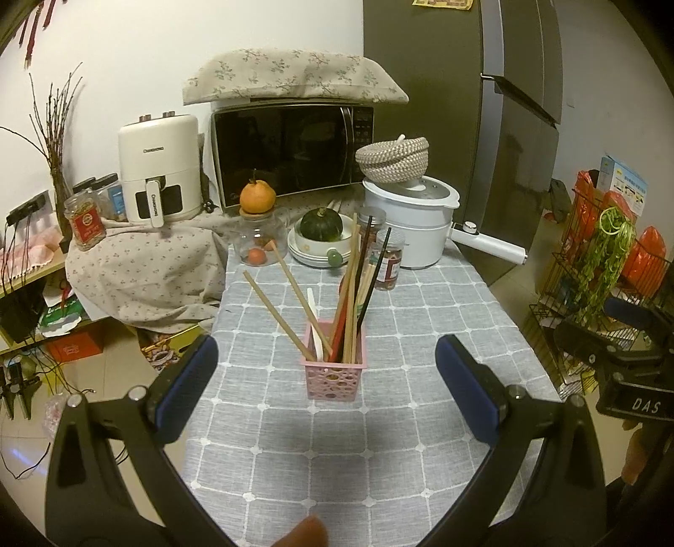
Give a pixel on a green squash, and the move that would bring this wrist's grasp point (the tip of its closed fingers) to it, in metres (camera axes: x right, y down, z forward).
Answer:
(321,225), offset (-0.010, -0.124, 0.451)

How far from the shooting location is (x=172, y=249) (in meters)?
0.575

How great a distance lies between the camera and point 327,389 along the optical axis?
0.315m

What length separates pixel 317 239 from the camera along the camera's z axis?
1.903 feet

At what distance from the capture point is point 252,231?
58.0 centimetres

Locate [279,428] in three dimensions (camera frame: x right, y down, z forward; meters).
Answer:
(-0.063, 0.219, 0.295)

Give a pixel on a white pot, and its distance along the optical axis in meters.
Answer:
[415,233], 0.534 meters

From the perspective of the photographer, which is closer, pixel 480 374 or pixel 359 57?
pixel 480 374

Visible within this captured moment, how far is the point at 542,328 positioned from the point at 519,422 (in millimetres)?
754

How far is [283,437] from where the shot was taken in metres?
0.283

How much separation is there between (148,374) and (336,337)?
2.349 ft

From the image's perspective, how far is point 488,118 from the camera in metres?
0.506

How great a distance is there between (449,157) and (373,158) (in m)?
0.333

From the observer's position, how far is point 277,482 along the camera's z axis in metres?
0.228

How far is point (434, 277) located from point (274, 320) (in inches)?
14.61

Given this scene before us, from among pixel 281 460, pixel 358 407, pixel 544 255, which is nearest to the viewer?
pixel 281 460

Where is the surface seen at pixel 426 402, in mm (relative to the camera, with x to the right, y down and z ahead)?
(147, 203, 323)

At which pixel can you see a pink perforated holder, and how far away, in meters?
(334, 375), 0.294 meters

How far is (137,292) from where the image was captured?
1.845 feet

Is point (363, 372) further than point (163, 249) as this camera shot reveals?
No

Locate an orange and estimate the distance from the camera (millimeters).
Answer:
(258, 198), 526 millimeters

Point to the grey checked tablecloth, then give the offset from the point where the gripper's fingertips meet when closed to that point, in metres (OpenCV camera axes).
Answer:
(379, 442), offset (0.071, 0.198, 0.146)
